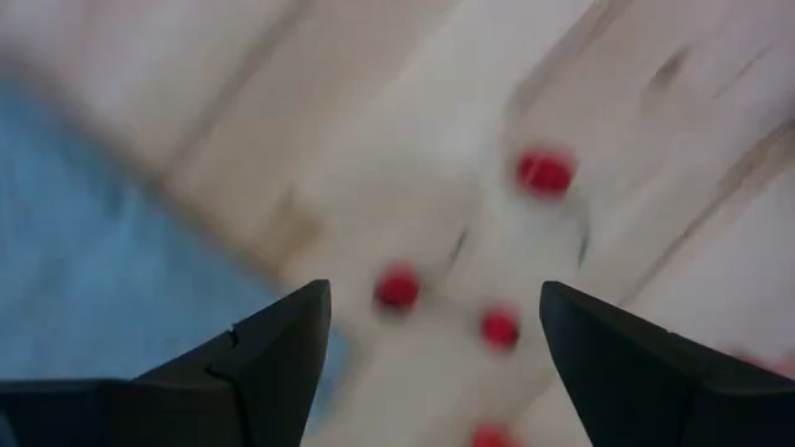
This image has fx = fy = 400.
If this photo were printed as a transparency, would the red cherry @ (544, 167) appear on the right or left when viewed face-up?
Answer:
right
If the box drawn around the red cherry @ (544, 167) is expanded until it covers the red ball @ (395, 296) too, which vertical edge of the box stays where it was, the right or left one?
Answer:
right
